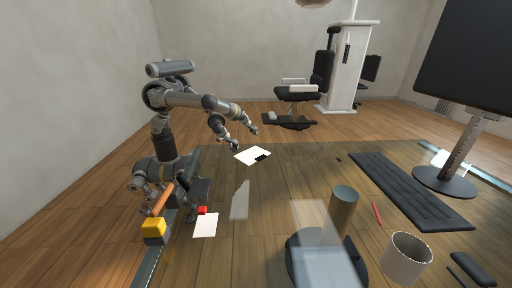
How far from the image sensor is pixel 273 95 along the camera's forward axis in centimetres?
526.4

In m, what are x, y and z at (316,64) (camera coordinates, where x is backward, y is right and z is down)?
(-3.412, 1.126, -1.480)

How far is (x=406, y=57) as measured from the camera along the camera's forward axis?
4.992m

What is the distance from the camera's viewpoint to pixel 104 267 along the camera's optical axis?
1339 mm

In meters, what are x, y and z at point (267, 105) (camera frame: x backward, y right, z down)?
(-4.936, 0.310, -1.037)

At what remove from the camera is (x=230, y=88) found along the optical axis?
5099 mm

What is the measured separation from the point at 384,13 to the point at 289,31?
2345 mm

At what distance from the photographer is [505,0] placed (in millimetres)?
718

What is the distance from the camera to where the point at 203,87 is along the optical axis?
504.3 centimetres

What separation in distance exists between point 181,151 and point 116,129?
1.131 m

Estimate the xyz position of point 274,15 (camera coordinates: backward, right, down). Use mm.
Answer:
(-4360, 440, -3057)

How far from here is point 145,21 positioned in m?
3.853

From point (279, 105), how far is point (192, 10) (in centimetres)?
300.9

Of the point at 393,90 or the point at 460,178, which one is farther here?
the point at 393,90

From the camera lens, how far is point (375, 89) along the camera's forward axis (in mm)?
5362

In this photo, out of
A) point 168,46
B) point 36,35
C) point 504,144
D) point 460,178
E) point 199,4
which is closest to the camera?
point 460,178

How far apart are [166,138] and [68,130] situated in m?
1.635

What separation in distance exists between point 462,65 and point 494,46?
11.6cm

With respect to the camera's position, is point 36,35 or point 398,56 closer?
point 36,35

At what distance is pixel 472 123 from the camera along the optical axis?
87.5cm

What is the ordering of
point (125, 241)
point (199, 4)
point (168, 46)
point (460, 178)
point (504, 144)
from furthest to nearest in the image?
point (168, 46) → point (199, 4) → point (504, 144) → point (125, 241) → point (460, 178)

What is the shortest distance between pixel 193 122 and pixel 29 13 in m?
2.393

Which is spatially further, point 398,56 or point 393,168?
point 398,56
